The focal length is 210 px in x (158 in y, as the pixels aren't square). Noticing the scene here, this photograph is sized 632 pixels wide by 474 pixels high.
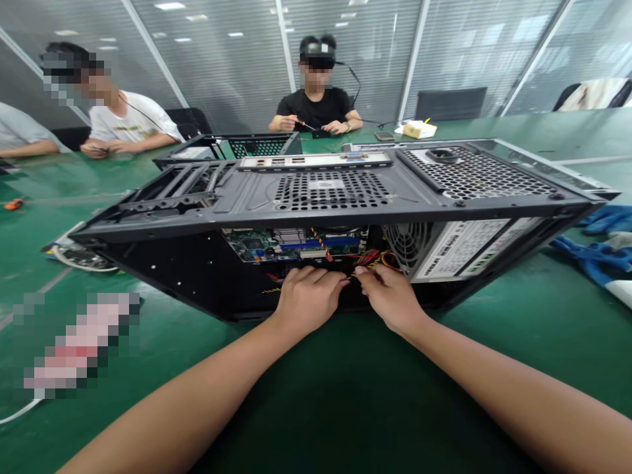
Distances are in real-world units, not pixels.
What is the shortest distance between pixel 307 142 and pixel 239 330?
1.231 m

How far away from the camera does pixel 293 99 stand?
1.264m

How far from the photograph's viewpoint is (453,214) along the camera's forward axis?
13.5cm

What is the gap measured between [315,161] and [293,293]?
0.217 metres

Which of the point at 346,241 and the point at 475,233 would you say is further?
the point at 346,241

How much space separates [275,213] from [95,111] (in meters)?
1.885

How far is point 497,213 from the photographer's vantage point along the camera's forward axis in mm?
135

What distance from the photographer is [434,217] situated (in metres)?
0.137

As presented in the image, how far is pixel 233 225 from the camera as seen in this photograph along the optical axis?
13.7cm

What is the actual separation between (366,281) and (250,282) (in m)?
0.222

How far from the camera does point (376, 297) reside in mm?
262

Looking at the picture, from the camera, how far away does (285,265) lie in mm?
418

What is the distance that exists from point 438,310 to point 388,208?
0.274 meters

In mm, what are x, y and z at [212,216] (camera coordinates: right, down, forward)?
(-69, -18, 140)

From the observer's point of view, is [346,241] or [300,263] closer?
[346,241]

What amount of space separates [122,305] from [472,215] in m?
0.530

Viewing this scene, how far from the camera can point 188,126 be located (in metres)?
1.727

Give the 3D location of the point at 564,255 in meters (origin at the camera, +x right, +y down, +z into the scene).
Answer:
(0.494, 0.050, 0.399)

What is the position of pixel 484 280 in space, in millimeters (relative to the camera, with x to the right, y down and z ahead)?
(179, 61, 215)

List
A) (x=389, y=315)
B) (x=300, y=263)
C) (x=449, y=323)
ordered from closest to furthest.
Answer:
(x=389, y=315), (x=449, y=323), (x=300, y=263)

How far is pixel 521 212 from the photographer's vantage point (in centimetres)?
13.5

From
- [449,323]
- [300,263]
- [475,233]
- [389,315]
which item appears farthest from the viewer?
[300,263]

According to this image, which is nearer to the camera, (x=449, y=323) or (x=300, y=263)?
(x=449, y=323)
